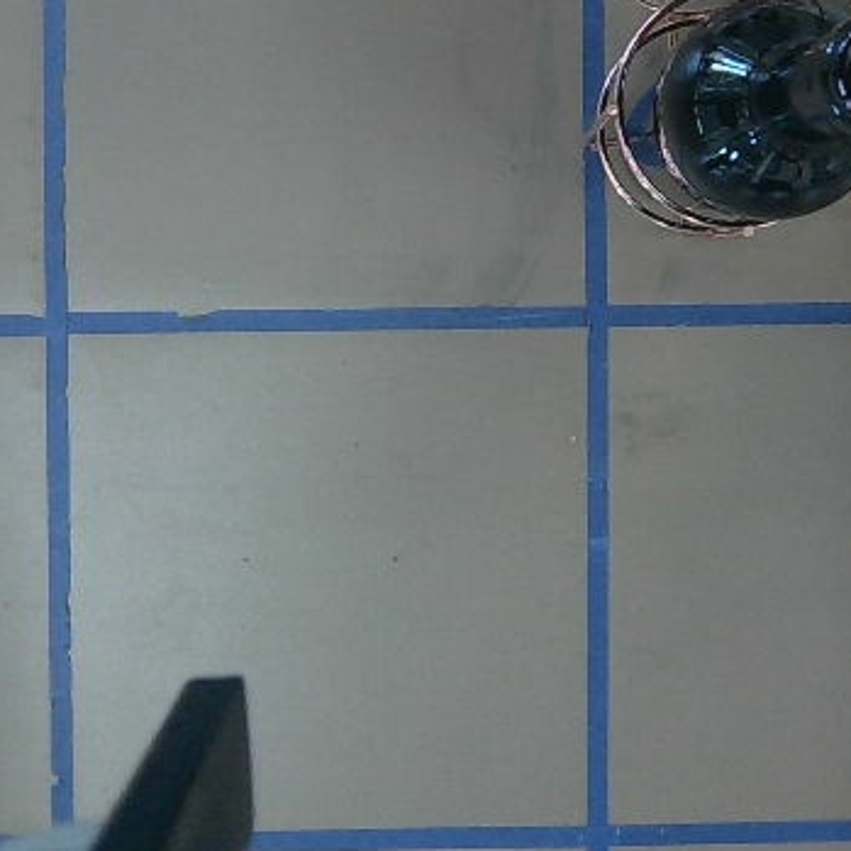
<question>How far ahead, along the approach direction, is the bottle @ (779,96) from the gripper fingers?</question>
<answer>0.164 m</answer>
<question>Do the fingers need to come up or go down in the wrist cam's view to aim at the bottle @ (779,96)?</question>
<answer>Up</answer>
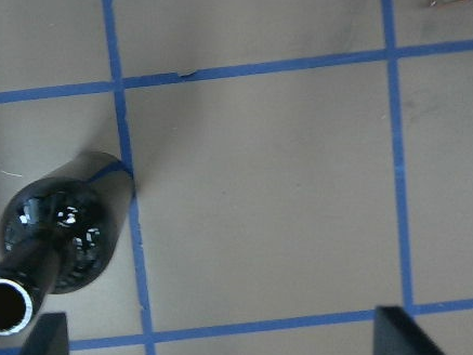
<question>How far ahead, along the approach direction, is the bottle @ (61,223) from the gripper fingers?</question>
<answer>0.128 m</answer>
